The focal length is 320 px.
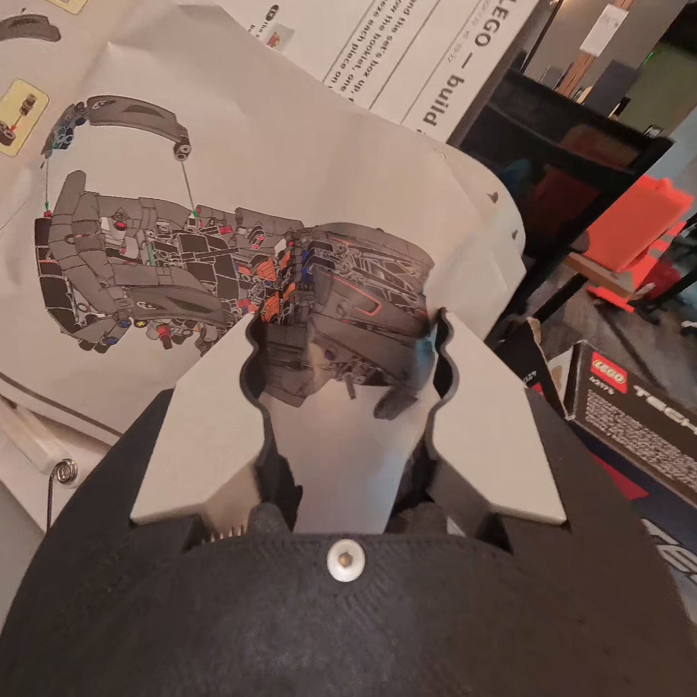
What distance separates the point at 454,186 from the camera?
0.139 m

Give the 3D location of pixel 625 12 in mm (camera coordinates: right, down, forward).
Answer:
(3479, -4217, 3856)

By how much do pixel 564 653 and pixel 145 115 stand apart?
0.702 ft

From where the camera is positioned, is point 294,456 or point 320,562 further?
point 294,456

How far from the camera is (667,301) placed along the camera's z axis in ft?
9.786

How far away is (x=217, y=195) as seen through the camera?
14.2 centimetres

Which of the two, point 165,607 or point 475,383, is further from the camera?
point 475,383

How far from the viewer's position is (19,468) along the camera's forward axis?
275 millimetres

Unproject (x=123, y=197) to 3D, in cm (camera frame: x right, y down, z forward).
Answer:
(-10.4, -7.0, 14.6)

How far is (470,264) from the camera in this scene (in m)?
0.143

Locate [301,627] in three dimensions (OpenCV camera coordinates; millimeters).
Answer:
(-6, 37, 44)

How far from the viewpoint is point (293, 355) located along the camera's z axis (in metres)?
0.138

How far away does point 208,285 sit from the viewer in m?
0.145

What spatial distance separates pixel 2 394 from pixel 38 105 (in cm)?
13.9

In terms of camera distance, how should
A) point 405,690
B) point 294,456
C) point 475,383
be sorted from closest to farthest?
point 405,690 < point 475,383 < point 294,456

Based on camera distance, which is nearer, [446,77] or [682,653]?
[682,653]

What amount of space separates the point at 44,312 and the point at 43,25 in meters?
0.142

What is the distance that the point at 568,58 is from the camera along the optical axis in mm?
4423

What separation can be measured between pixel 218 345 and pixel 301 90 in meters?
0.118

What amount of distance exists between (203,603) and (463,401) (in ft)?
0.223

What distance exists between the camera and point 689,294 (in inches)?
140.83

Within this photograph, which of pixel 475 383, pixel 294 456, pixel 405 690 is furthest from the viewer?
pixel 294 456

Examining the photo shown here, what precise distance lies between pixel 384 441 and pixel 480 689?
10.6cm
